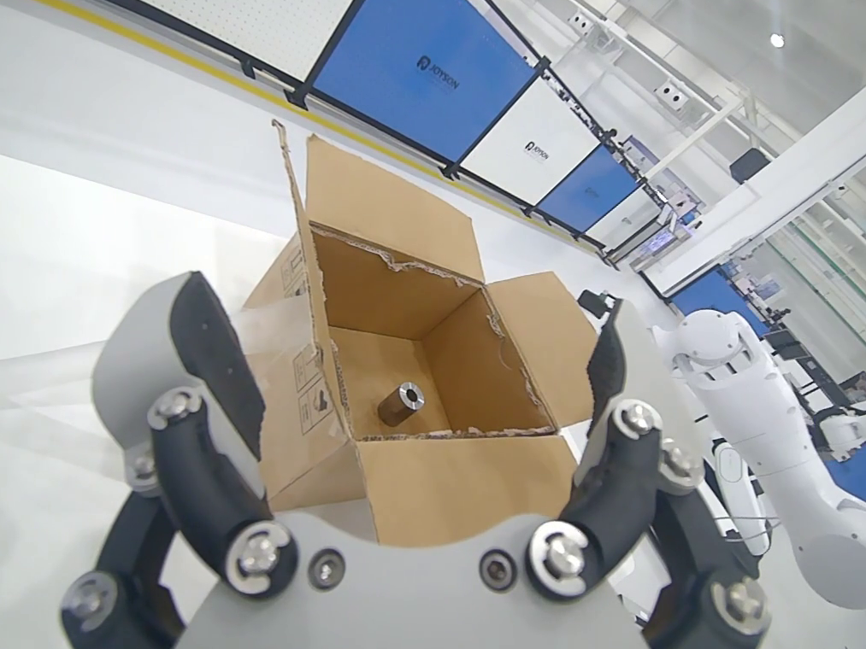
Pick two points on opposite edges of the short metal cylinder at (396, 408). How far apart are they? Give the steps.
Actual size ≈ 6.4 cm
Edges: (382, 421), (419, 389)
Apparent size = √((419 - 382)² + (421 - 389)²) = 49 px
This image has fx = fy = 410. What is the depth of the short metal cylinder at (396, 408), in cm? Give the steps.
Distance from the camera = focal length · actual size / apparent size = 410 · 6.4 / 49 = 53.6 cm
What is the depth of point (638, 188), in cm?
457.7
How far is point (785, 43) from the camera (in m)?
4.50
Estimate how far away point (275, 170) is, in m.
1.90
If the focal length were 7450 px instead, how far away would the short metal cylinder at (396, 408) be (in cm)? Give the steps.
Distance from the camera = focal length · actual size / apparent size = 7450 · 6.4 / 49 = 973.1 cm
